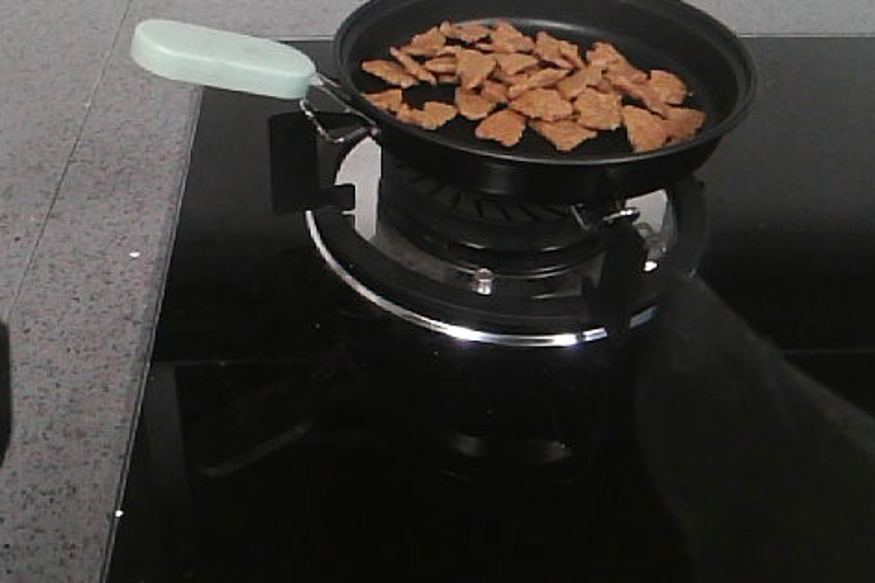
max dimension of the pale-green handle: 2.4 in
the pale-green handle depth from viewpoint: 11.9 in
